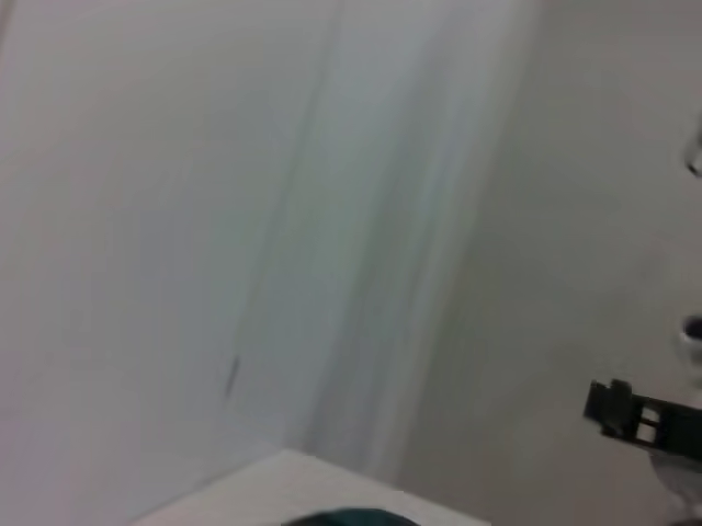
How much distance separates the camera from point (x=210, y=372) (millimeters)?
684 mm

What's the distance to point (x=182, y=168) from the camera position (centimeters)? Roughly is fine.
54 cm

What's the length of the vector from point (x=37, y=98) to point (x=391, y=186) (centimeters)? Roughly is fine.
71 cm

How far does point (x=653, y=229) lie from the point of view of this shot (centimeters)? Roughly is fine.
165 cm

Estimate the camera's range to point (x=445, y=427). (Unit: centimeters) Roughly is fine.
174 cm

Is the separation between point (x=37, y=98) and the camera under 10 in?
no

